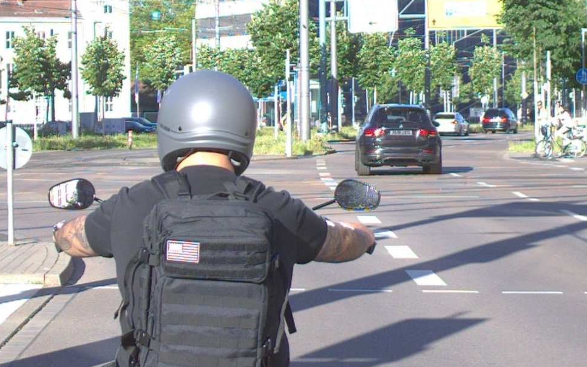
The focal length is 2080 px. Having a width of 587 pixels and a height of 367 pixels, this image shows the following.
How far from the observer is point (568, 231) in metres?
25.1

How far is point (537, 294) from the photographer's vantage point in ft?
56.4

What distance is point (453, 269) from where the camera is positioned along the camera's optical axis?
19484 mm

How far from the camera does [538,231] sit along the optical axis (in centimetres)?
2473

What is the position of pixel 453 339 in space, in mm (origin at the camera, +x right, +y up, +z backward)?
(1049, -1019, -13684)

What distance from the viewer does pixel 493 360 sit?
494 inches

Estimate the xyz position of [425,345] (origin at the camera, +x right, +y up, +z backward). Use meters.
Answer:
(0.84, -1.03, -13.33)

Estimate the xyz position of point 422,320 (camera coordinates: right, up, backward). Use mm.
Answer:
(921, -975, -14954)

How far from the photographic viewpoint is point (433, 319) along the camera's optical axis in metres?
15.2

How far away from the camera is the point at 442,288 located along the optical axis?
17.6 metres

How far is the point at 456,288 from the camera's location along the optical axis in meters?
17.6

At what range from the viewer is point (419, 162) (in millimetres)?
47160
